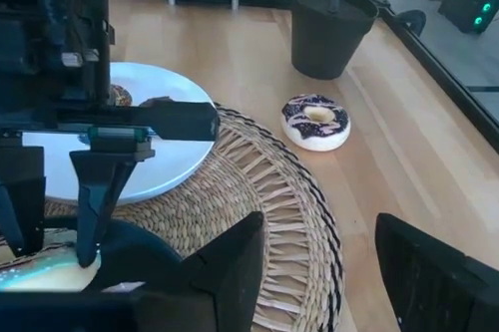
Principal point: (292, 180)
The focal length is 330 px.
Operator: from the fingertips to the chocolate-topped donut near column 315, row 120, what's the x, y, z offset in inches? axes are x right, y down, z forward.
Robot: (0.6, -3.5, 10.5)
